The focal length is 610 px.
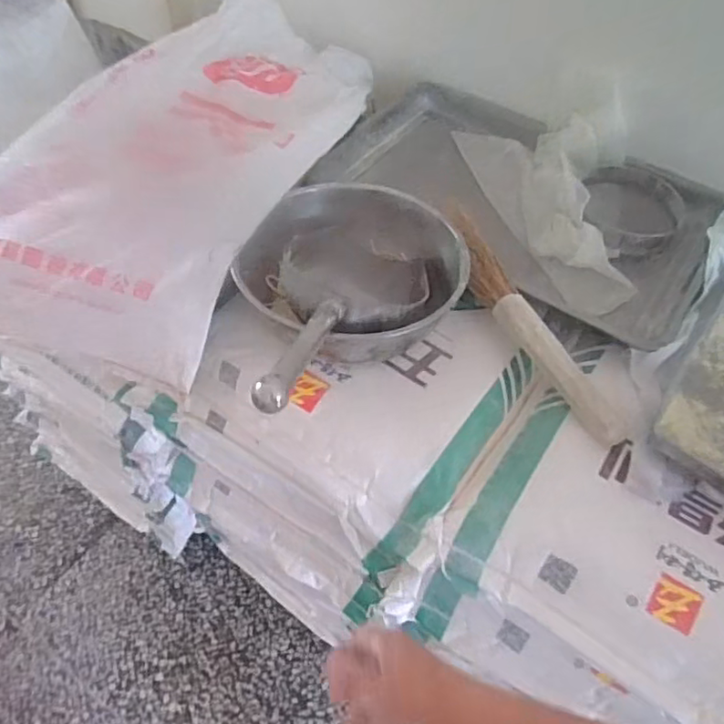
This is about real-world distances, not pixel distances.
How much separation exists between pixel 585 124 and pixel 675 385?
0.494m

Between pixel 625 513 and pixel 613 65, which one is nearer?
pixel 625 513

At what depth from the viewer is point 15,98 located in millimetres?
1327

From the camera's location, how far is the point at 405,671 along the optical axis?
49.0cm

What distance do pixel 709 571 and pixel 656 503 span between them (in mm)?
81

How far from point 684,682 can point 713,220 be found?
0.665 m

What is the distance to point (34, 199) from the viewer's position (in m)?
0.858

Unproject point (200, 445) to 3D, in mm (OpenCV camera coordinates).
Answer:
(-243, 126, 923)

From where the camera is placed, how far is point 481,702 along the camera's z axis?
0.456 meters

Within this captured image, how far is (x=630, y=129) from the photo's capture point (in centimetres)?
96.1

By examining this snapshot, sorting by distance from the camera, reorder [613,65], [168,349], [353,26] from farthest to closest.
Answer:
[353,26] > [613,65] > [168,349]

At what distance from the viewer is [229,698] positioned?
1.293 meters

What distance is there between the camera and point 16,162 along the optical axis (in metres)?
0.915

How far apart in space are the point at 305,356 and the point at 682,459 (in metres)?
0.436

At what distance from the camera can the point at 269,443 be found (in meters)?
0.792

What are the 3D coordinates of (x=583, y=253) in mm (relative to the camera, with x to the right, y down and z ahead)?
(327, -161, 885)

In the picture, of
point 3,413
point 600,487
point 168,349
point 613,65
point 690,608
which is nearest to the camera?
point 690,608

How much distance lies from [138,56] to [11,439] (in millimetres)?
1104

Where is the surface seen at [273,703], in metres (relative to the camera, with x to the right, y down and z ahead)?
(-0.186, 0.720, 1.294)

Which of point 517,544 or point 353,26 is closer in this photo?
point 517,544

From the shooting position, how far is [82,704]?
128.4cm

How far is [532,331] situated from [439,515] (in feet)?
0.842
